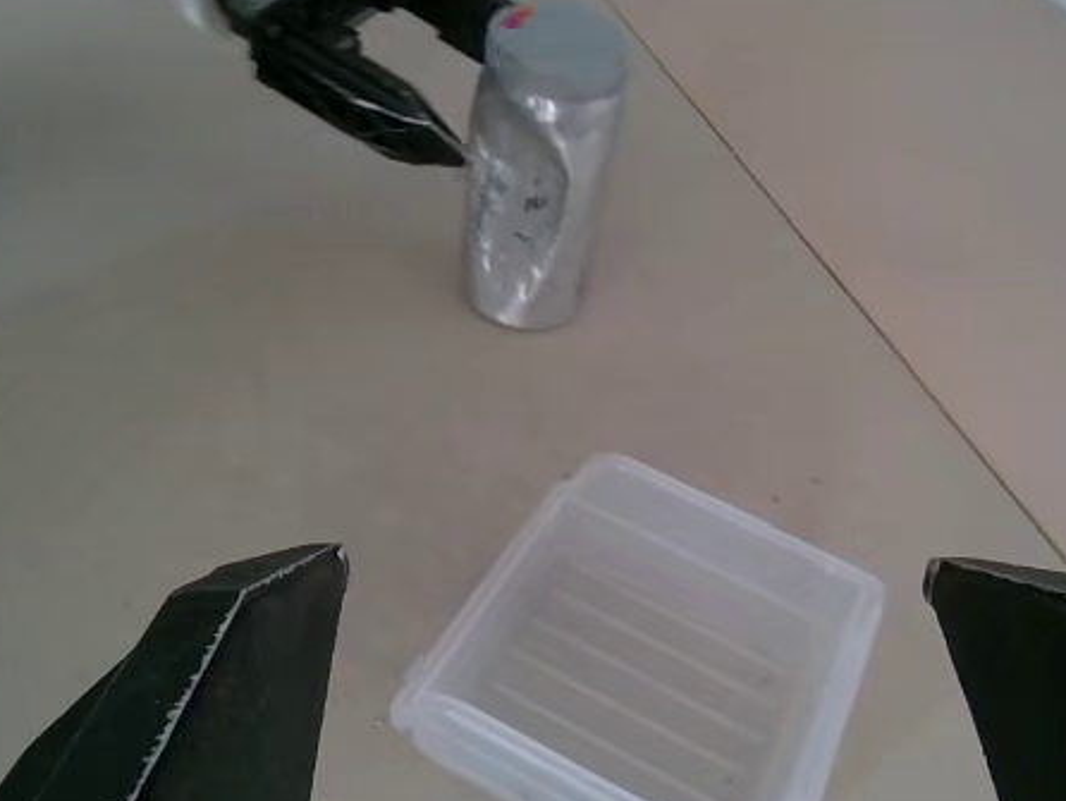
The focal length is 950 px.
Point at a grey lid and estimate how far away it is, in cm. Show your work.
Location: (558, 46)
Endpoints: (486, 50), (625, 50)
Apparent size = 625 - 486 = 139 px
Physical size ≈ 4.8 cm
Depth = focal length · physical size / apparent size = 950 · 4.8 / 139 = 32.8 cm
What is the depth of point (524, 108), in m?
0.313
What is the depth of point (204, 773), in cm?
6.6
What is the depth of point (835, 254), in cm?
46.4
